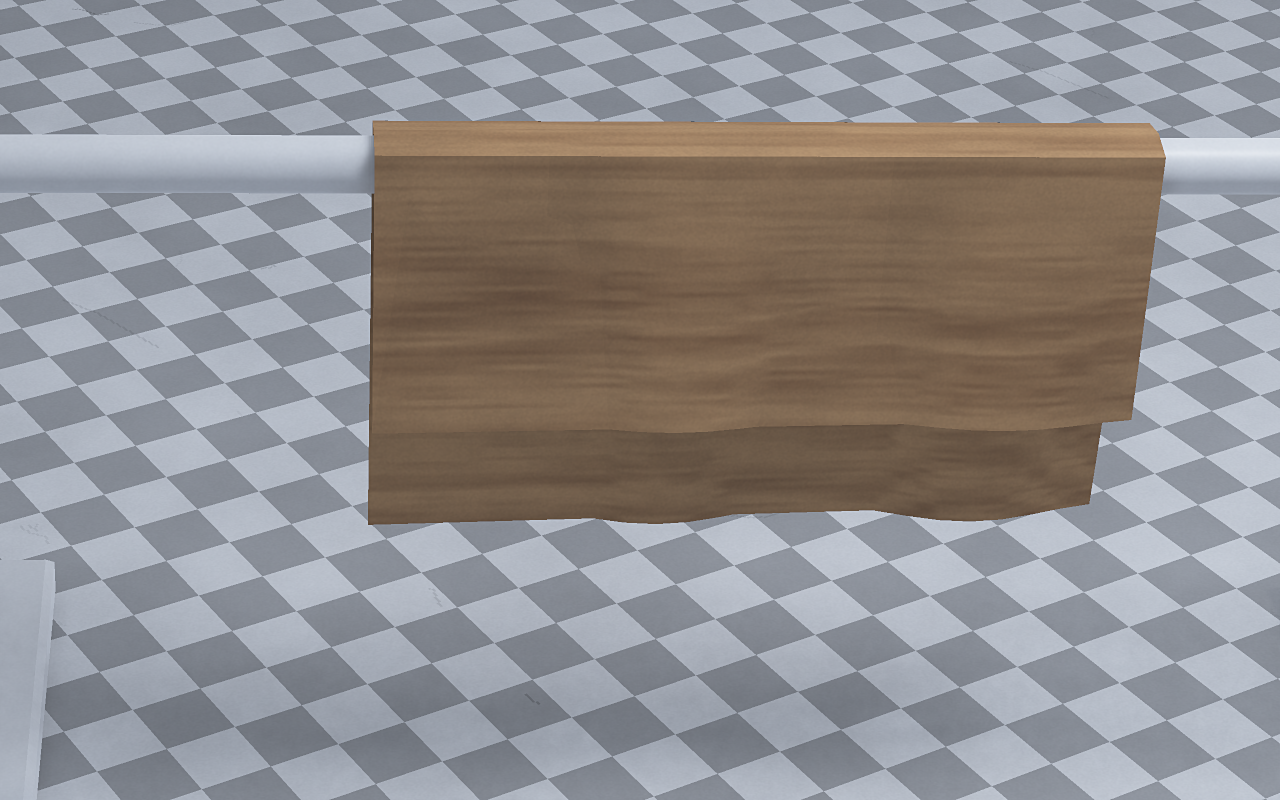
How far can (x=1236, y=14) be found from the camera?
1254 millimetres

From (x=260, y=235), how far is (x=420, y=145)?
0.33m

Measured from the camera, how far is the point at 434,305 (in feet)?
2.54

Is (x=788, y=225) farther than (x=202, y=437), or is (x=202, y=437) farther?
(x=202, y=437)

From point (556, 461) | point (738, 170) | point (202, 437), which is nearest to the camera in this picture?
point (738, 170)

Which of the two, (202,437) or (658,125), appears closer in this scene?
(658,125)

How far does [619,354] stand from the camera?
2.570 feet

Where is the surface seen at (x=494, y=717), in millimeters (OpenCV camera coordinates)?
(-35, 77, 874)

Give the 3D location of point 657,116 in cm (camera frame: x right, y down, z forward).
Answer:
(0.6, -9.2, 116.3)

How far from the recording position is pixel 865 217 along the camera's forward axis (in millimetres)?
774

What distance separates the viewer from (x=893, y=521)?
959 mm

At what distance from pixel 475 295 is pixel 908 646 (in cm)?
19.0

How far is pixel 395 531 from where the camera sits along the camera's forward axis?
94.4 centimetres

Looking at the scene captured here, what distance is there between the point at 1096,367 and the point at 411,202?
15.7 cm

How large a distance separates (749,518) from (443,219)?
21.7 cm

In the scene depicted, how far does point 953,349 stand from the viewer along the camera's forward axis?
0.79m

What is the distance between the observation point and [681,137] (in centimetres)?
76.8

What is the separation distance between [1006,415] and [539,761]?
14.8cm

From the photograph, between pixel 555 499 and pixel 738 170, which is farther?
pixel 555 499

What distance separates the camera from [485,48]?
1201 millimetres

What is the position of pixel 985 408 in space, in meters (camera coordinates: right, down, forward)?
(0.077, 0.002, 0.797)

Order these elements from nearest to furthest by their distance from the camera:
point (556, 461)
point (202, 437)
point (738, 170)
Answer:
point (738, 170) < point (556, 461) < point (202, 437)
